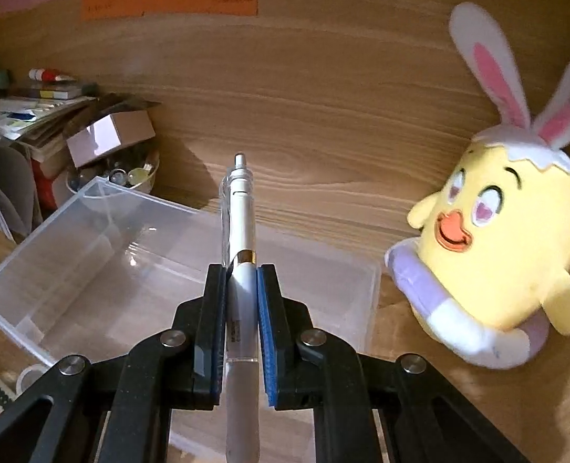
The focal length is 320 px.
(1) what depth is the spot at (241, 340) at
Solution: 10.9 cm.
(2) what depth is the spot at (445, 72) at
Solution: 23.9 cm.
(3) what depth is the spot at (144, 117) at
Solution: 32.0 cm.
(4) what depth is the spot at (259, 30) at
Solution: 25.0 cm.
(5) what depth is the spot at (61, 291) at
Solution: 23.9 cm.
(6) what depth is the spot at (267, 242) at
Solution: 24.4 cm.
